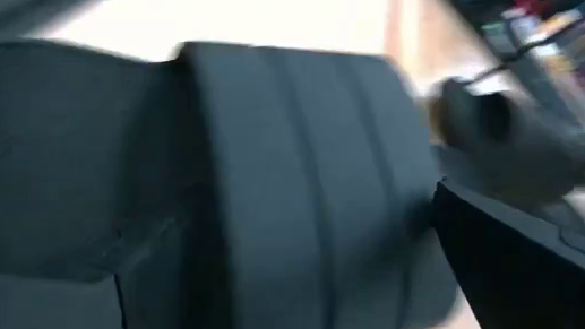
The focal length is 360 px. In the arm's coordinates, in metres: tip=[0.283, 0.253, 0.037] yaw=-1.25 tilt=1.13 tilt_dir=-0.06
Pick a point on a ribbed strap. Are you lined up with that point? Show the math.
Ribbed strap: pixel (295, 178)
Where the gripper would land if it went straight down: (320, 194)
Error right in the picture ≈ -0.019 m
Error up in the picture ≈ -0.006 m, ignoring height (the point only appears above the landing spot because of the viewpoint)
Picture right, in the arm's axes = (cos(yaw), sin(yaw)) = (cos(-1.25), sin(-1.25)) = (0.315, -0.949)
Picture up, in the arm's axes = (-sin(yaw), cos(yaw)) = (0.949, 0.315)
Move = error right × picture right + error up × picture up = -0.019 × (0.315, -0.949) + (-0.006) × (0.949, 0.315) = (-0.012, 0.016) m
New position = tip + move = (0.283, 0.253) + (-0.012, 0.016) = (0.271, 0.269) m
Distance to move = √((-0.012)² + 0.016²) = 0.02000 m
Lined up (within 0.02 m)? 0.02000 ≥ 0.02, so no
